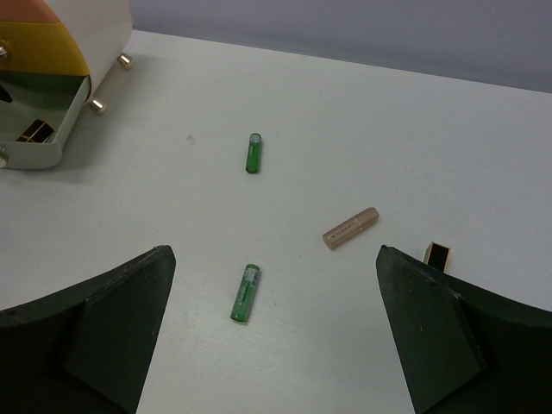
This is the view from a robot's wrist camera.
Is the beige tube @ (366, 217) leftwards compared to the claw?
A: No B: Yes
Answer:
A
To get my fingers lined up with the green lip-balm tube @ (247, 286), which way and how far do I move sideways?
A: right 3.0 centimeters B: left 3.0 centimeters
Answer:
B
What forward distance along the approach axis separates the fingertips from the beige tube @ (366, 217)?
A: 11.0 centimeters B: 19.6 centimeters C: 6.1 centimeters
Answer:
B
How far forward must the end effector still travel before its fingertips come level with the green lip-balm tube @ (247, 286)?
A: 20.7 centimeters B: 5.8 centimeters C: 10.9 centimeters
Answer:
C
